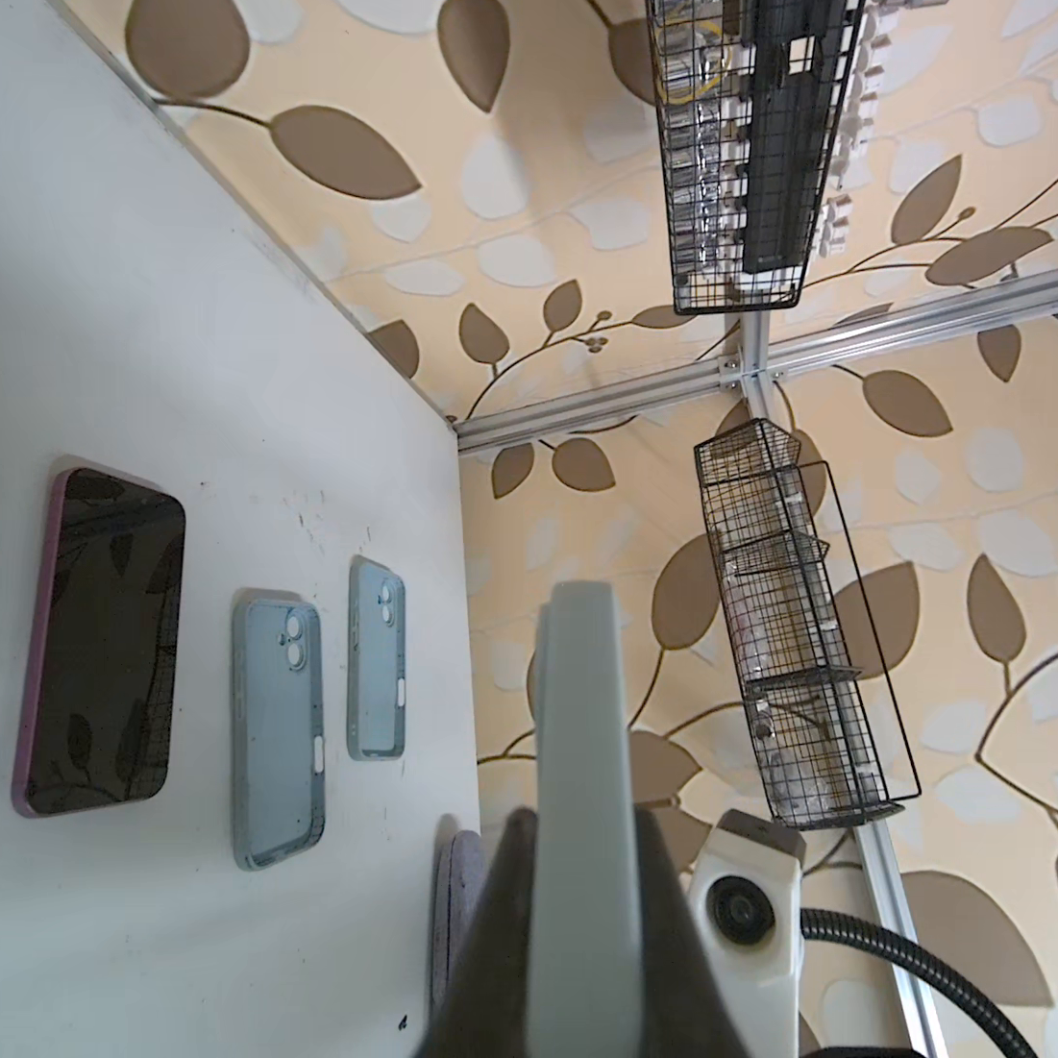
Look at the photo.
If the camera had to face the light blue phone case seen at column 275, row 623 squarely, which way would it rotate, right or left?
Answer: left
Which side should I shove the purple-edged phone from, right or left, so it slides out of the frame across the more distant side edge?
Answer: left
